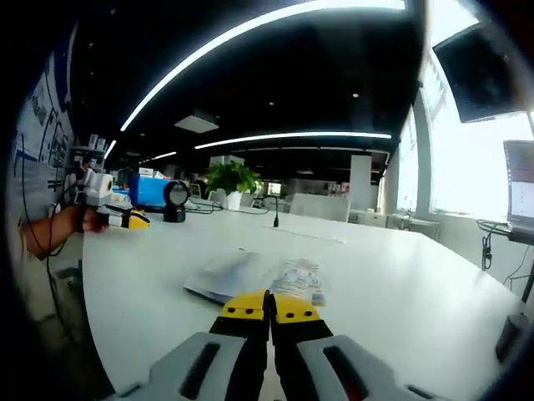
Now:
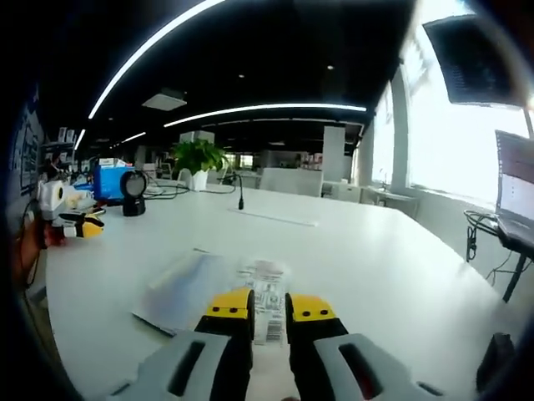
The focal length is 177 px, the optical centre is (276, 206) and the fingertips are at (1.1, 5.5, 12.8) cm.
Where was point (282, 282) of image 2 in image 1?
[311, 286]
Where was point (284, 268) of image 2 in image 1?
[314, 275]
